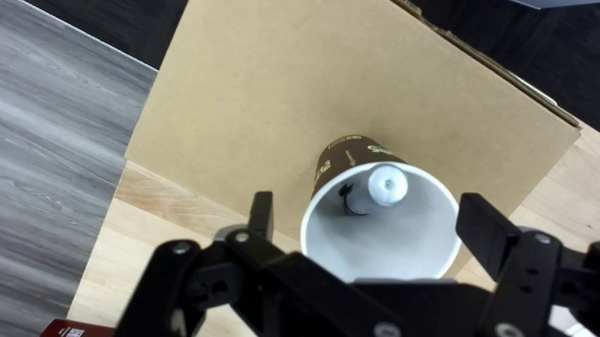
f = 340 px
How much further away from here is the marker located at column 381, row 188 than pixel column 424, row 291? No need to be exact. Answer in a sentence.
Relative to the camera, the marker located at column 381, row 188 is deeper than pixel column 424, row 291 by 6 cm.

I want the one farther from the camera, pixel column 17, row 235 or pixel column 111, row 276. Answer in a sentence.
Comparing how far pixel column 17, row 235 and pixel column 111, row 276 are from the camera, the farther is pixel column 17, row 235.

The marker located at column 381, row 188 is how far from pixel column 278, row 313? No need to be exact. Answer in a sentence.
The direct distance between pixel column 278, row 313 and the marker located at column 381, row 188 works out to 7 cm.

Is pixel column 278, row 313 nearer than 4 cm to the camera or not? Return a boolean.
False

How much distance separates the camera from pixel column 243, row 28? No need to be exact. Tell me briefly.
The depth of pixel column 243, row 28 is 25 cm.

